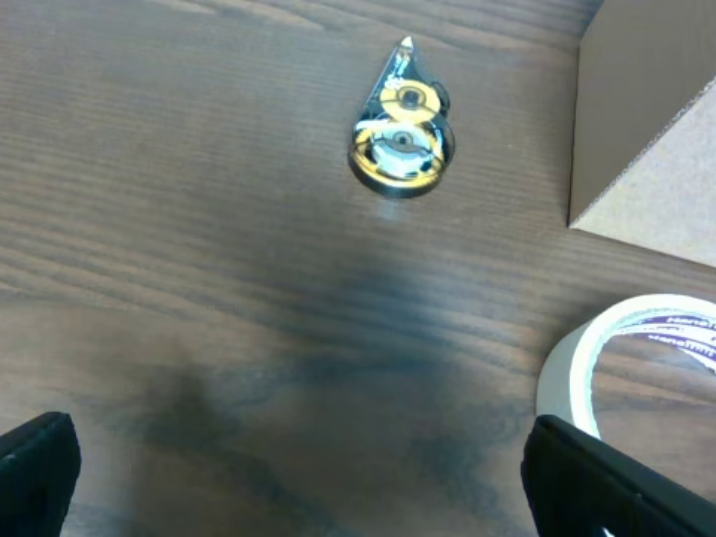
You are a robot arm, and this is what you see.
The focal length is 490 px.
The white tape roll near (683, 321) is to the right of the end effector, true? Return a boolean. True
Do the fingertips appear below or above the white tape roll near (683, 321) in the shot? Below.
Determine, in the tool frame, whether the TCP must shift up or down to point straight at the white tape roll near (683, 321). Down.
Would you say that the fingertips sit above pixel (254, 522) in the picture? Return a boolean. True.
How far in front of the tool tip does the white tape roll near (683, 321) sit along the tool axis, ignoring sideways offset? Around 7.8 centimetres.
